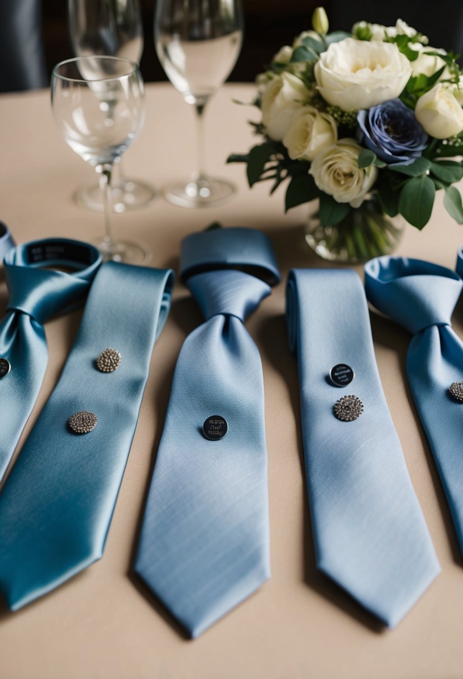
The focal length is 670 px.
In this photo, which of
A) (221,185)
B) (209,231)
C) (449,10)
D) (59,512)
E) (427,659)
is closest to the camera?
(427,659)

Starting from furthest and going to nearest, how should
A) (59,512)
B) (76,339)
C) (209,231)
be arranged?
(209,231) > (76,339) > (59,512)

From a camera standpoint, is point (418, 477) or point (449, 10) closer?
point (418, 477)

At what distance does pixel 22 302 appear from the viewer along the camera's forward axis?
77 centimetres

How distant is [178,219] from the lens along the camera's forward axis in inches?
40.2

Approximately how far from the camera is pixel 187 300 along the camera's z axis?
33.4 inches

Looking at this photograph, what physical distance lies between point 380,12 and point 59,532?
1282 mm

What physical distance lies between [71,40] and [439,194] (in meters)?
0.62

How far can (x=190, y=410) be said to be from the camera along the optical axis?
2.15 feet

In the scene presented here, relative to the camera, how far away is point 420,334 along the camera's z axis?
760 mm

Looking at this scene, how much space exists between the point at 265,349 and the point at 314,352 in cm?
7

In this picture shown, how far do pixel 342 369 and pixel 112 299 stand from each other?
282 millimetres

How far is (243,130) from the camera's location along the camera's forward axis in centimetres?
125

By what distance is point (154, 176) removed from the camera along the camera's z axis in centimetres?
114

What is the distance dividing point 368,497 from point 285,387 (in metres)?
0.18

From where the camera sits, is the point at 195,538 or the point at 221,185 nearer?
the point at 195,538

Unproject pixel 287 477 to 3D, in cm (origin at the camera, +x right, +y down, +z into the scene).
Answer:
(5, 12, 61)

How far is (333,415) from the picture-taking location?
2.15 feet

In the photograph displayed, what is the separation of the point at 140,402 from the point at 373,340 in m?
0.29

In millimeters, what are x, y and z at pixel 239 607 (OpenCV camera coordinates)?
(6, 199, 499)

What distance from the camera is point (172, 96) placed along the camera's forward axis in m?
1.39

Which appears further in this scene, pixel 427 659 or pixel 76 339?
pixel 76 339

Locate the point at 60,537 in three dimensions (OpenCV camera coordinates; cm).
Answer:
(-14, 16, 54)
